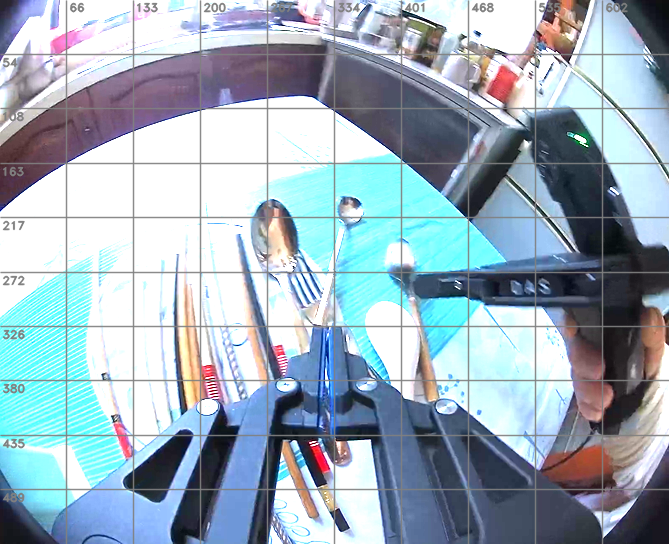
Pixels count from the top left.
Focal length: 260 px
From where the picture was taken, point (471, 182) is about 548 mm away.
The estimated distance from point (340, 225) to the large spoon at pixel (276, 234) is 74 mm.
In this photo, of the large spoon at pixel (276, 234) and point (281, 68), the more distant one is point (281, 68).
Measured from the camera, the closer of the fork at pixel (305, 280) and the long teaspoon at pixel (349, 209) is the fork.
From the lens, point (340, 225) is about 247 mm away.
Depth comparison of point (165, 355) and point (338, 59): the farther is point (338, 59).
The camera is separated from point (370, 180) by 304 mm.
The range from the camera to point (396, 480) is 39 mm.
